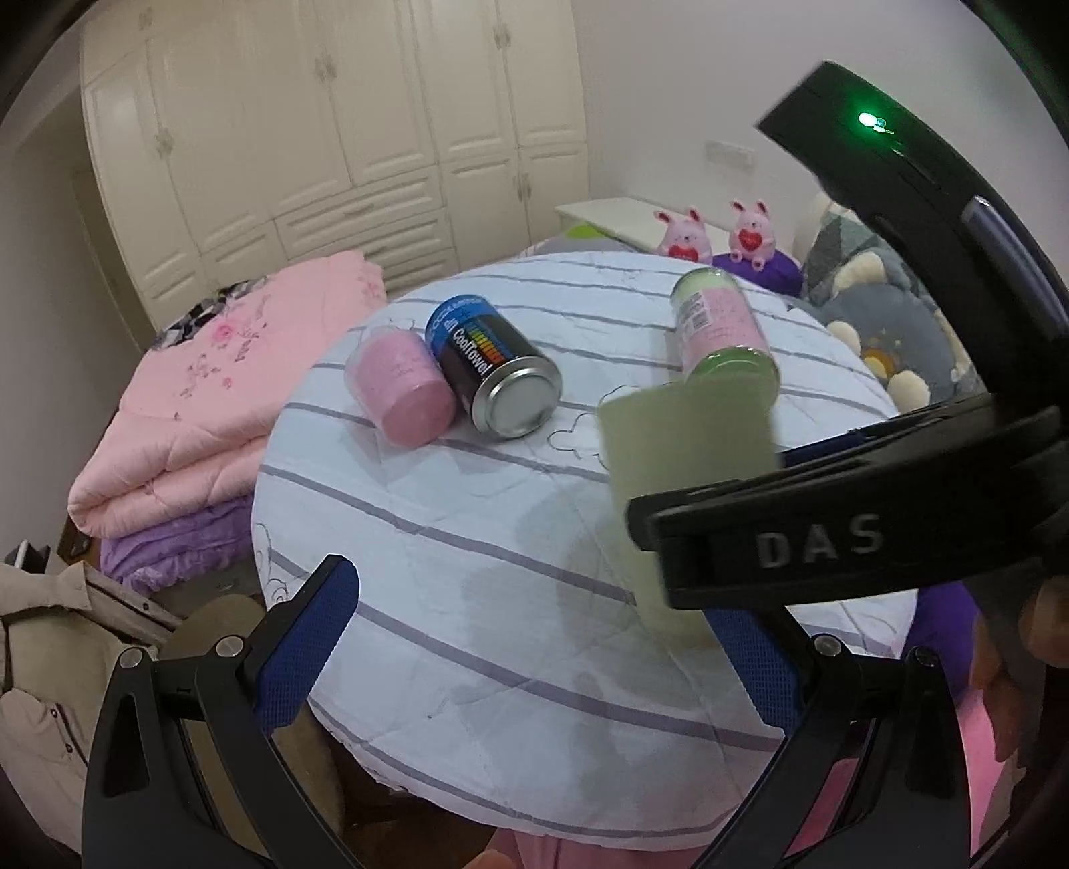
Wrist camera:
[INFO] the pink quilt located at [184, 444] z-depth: 62.6 cm
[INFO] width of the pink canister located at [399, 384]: 5.8 cm
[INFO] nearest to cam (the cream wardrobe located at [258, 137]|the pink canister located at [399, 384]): the pink canister
